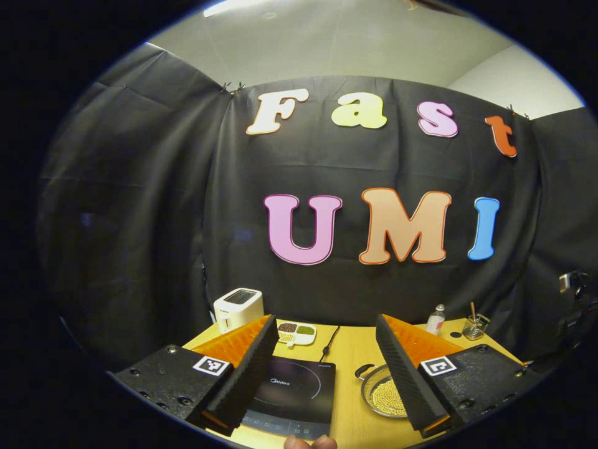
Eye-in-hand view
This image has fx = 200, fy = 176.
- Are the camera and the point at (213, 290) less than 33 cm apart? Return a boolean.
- False
